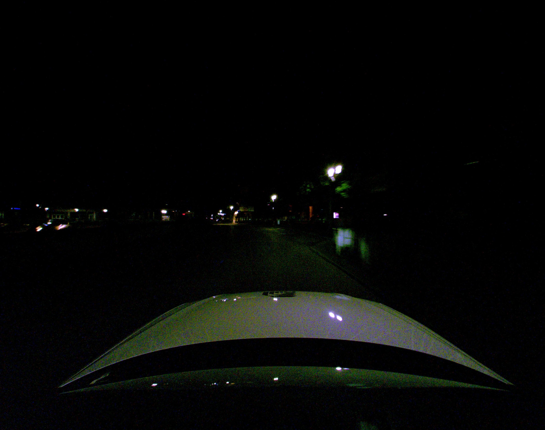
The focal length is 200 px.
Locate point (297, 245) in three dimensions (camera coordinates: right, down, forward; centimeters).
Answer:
(109, 160, 1037)

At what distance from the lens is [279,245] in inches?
412

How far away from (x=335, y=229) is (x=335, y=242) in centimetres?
59

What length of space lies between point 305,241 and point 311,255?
13.9ft

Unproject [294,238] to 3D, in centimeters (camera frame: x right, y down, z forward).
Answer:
(119, 164, 1347)

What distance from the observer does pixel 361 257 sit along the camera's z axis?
6.70 metres

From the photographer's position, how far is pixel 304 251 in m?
8.73

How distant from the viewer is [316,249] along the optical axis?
8.51 metres

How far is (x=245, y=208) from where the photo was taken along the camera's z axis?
5268 centimetres

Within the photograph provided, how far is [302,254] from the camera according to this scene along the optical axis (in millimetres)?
8028

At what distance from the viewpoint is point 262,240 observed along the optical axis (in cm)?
1310

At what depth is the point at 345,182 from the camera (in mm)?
18464

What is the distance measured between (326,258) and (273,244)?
174 inches

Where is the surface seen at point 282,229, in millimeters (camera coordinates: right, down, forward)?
(728, 1755, 22637)

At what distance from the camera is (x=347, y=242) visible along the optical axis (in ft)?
30.4
